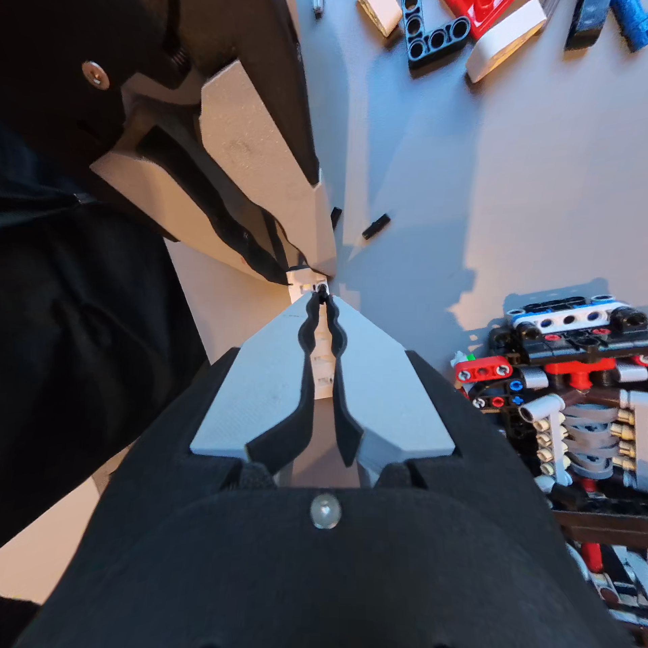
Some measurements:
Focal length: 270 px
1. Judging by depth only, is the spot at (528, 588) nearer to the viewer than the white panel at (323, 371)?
yes
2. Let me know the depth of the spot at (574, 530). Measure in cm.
about 11.2 centimeters
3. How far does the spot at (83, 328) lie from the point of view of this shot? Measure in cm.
about 20.1 centimeters
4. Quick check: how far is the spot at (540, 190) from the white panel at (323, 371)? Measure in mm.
about 147 millimeters
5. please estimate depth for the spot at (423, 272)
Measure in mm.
about 148 millimeters
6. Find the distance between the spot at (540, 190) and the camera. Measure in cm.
about 12.0 centimeters
